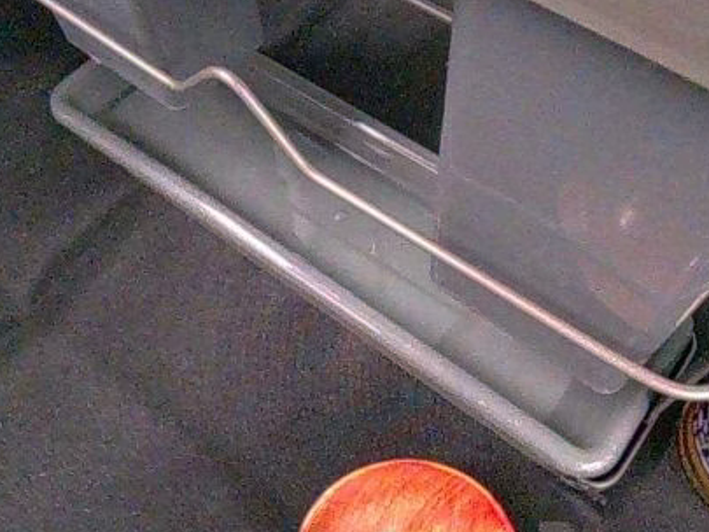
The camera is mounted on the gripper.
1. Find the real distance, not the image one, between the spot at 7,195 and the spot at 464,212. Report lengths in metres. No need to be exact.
~0.19 meters
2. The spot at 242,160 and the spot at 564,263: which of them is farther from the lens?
The spot at 242,160
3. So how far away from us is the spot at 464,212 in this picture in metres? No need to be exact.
~0.15 meters
